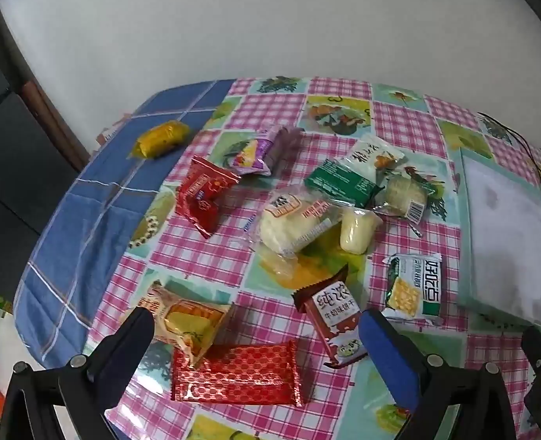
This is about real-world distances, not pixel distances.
**Question:** how far the spot at (270, 55) from the spot at (351, 247)
**Answer:** Approx. 47.3 centimeters.

**Question:** how far the spot at (318, 222) from the spot at (104, 234)
**Answer:** Approx. 30.3 centimeters.

**Question:** how far the spot at (96, 88) from the spot at (345, 225)
**Answer:** Approx. 102.7 centimeters.

**Question:** Would you say the spot at (345, 225) lies more than 10 centimeters from where the camera is? (yes/no)
**Answer:** Yes.

**Question:** Please tell me the depth of the spot at (96, 88) as seen from the camera.
**Answer:** Approx. 66.6 centimeters.

**Question:** How much extra depth does the spot at (224, 127) have over the spot at (351, 247)?
**Answer:** Approx. 17.2 centimeters.

